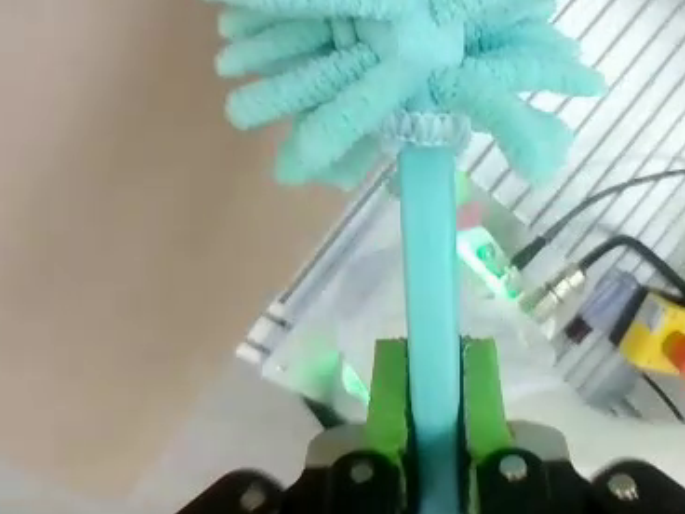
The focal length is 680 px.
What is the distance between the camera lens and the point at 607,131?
575mm

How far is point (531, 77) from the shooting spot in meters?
0.11

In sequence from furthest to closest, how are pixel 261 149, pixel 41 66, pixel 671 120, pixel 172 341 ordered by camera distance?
pixel 671 120
pixel 172 341
pixel 261 149
pixel 41 66

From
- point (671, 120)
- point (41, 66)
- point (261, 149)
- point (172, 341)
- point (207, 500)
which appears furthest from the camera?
point (671, 120)

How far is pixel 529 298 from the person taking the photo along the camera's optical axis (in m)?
0.62

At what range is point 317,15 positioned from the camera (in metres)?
0.11

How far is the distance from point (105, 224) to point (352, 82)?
0.900ft

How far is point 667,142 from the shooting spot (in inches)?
23.56

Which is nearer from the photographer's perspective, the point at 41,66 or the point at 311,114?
the point at 311,114

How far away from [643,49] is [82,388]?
1.732 ft

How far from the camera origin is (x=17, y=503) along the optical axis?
1.54 metres

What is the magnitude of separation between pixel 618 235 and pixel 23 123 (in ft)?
1.77

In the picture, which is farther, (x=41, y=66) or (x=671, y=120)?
(x=671, y=120)

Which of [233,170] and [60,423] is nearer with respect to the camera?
[233,170]

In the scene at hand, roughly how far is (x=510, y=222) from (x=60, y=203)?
39.0 centimetres

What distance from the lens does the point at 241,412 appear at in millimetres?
1572

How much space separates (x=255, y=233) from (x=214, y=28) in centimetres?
11.6

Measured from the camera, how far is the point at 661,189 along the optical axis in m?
0.62

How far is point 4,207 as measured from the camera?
12.91 inches

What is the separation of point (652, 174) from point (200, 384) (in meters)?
0.47

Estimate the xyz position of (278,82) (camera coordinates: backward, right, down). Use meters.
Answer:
(-0.112, -0.011, -0.029)

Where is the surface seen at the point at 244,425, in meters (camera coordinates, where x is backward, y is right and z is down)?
(-1.595, -0.242, 0.406)

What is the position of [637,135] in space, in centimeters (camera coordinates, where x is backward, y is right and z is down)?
(-58.5, 27.6, -11.4)
